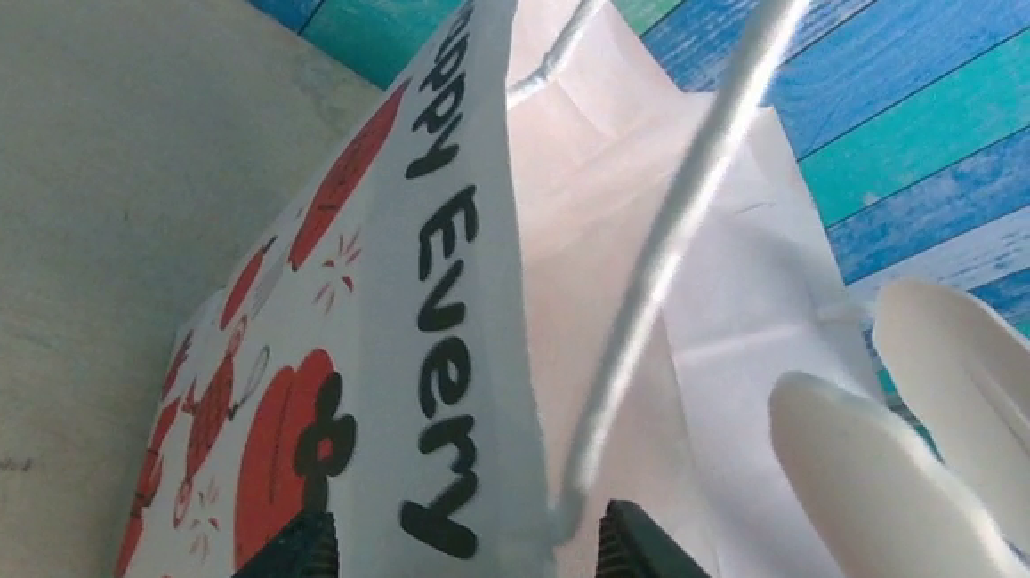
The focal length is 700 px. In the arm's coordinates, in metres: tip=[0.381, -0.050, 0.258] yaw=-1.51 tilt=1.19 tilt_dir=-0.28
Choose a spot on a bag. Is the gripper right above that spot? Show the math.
Bag: at (386, 369)
Spot straight below the gripper: (468, 540)
Error right in the picture ≈ 0.000 m
Error up in the picture ≈ 0.037 m
Picture right, in the arm's axes = (cos(yaw), sin(yaw)) = (cos(-1.51), sin(-1.51)) = (0.061, -0.998)
Picture up, in the arm's axes = (-sin(yaw), cos(yaw)) = (0.998, 0.061)
Move = error right × picture right + error up × picture up = 0.000 × (0.061, -0.998) + 0.037 × (0.998, 0.061) = (0.037, 0.002) m
Goal = tip + move = (0.381, -0.050) + (0.037, 0.002) = (0.418, -0.048) m
Distance to move = √(0.037² + 0.002²) = 0.037 m
Lined up (within 0.02 m)? 0.037 ≥ 0.02, so no
